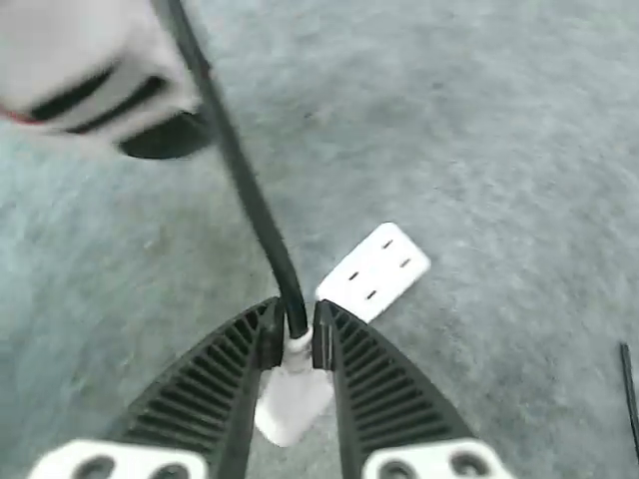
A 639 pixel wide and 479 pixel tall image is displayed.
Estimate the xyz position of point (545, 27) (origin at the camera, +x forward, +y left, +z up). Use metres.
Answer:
(0.281, -0.135, 0.132)

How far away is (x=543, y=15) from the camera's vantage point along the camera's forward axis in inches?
11.13

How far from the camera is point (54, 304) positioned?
0.700 ft

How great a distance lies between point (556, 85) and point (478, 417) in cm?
19.7

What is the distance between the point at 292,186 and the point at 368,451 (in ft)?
0.570

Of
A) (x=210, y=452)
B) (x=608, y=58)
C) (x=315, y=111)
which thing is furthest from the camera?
(x=608, y=58)

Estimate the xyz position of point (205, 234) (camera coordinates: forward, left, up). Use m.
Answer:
(0.228, 0.063, 0.003)

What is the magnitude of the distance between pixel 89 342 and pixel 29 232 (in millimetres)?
63

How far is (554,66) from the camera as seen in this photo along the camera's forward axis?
0.274m

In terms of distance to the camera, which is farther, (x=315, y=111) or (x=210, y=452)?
(x=315, y=111)

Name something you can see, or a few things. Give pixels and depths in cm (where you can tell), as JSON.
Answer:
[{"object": "white plug", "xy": [292, 394]}, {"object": "white outlet block", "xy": [373, 272], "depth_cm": 20.9}]

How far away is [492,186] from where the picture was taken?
0.250 meters

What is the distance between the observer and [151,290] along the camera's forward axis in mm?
219

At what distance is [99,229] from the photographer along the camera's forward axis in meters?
0.224

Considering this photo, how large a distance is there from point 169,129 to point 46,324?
0.125m

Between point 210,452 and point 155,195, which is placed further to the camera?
point 155,195

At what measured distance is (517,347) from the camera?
22.8 cm

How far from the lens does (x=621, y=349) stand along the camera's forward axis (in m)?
0.233
